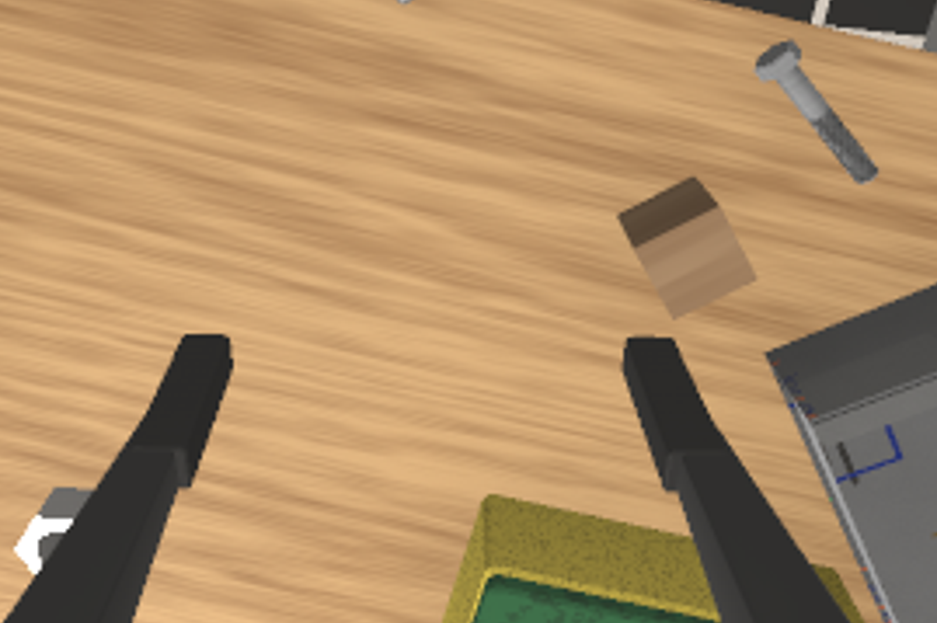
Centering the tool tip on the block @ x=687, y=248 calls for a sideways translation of 61 mm right.
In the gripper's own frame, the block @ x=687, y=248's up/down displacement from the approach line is 14 mm up.
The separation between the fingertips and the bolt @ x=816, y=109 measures 108 mm.
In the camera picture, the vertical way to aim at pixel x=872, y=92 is up.
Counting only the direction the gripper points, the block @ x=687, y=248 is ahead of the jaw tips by 24 mm.
